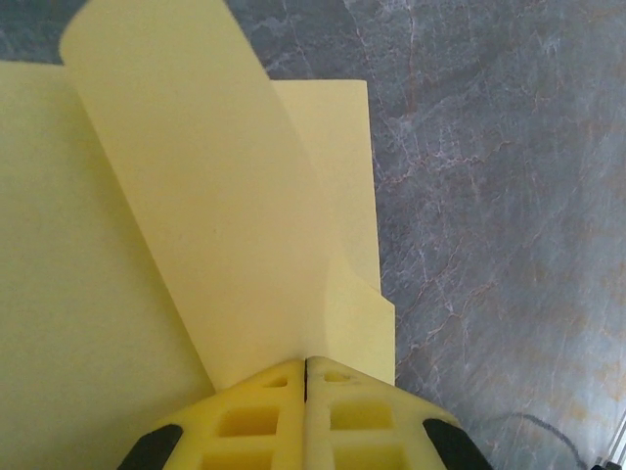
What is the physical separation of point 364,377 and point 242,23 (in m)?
0.08

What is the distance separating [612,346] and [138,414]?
1.408ft

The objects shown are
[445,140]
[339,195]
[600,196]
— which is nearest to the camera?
[339,195]

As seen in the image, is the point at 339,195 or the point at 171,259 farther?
the point at 339,195

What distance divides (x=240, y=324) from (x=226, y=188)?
1.12 inches

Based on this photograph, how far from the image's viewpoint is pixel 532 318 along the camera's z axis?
206 mm

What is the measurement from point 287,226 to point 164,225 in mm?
28

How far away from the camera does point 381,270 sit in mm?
116

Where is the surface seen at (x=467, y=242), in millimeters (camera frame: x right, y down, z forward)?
(62, 3, 151)

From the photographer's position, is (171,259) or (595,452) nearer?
(171,259)

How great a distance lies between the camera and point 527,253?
0.20 meters

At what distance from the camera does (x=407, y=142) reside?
0.394 feet

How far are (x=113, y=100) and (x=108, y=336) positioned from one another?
1.57 inches

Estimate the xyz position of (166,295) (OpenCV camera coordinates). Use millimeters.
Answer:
(-27, 11, 72)

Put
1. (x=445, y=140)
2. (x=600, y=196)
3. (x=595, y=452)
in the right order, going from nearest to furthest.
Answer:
(x=445, y=140) → (x=600, y=196) → (x=595, y=452)

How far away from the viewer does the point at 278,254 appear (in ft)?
0.28

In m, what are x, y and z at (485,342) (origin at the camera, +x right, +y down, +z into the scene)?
(0.078, 0.047, 0.168)

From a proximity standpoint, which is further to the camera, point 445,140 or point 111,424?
point 445,140

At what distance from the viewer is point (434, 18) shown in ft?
0.41

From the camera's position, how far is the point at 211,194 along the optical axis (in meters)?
0.07

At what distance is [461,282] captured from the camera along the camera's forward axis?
5.88 inches

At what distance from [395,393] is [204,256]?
4.4cm

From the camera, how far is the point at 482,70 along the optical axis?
0.15 metres
